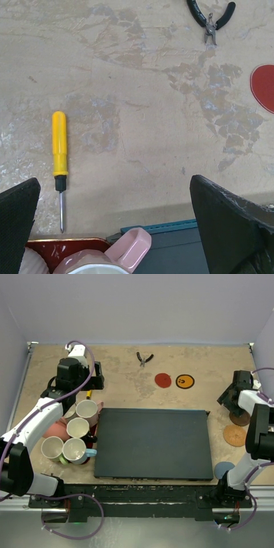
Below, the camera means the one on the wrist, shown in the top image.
* **remaining stroke from fingertips to the red tray at (66, 248):** 0.6 inches
* **the red coaster at (273, 88) distance from viewpoint:** 15.5 inches
* **the red coaster at (273, 88) lateral side relative to the gripper:** right
